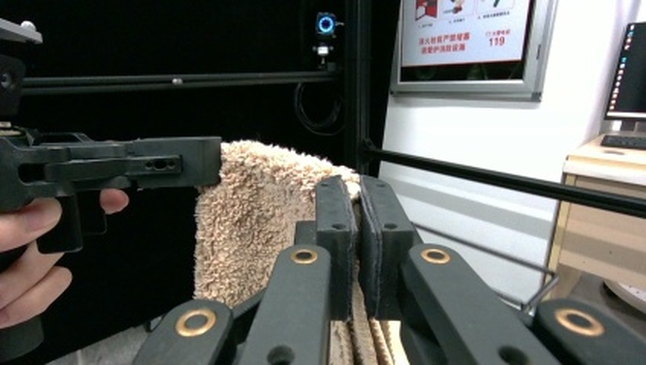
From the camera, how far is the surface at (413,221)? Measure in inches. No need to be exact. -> Roughly 66 in
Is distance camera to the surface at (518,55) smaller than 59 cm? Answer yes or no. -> No
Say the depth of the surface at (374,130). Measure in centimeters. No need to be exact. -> Roughly 144 cm
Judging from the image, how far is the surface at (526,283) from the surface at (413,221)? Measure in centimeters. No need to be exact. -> Roughly 55 cm
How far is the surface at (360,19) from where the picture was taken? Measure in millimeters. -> Roughly 1246 mm
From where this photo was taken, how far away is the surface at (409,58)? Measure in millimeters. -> Roughly 1440 mm
